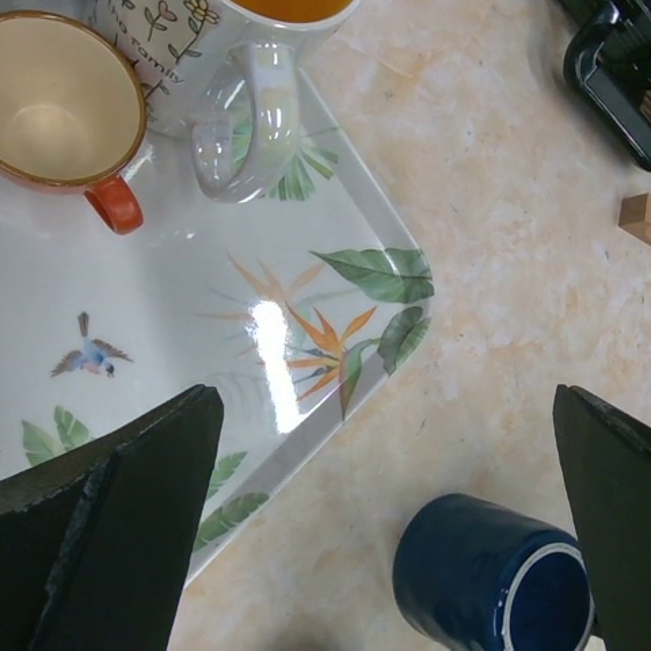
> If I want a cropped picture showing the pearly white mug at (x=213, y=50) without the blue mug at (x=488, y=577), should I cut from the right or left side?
Right
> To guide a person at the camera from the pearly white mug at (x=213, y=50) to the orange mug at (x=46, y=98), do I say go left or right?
Left
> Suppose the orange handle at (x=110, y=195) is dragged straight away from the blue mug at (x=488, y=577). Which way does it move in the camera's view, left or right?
Left
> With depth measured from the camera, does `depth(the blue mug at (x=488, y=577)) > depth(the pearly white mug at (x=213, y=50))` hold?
Yes
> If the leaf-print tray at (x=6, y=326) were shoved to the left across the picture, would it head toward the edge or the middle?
The edge
